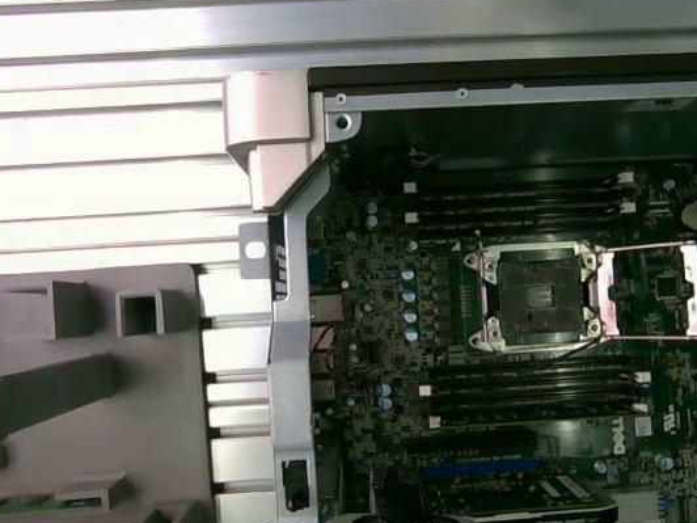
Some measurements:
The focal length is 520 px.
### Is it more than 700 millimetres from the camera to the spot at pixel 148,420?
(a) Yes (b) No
b

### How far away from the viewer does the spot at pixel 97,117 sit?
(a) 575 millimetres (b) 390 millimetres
b

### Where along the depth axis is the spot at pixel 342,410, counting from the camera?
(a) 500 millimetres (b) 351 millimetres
b

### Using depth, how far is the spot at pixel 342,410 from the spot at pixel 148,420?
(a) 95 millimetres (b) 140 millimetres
b

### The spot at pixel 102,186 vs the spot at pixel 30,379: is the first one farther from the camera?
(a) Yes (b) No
a

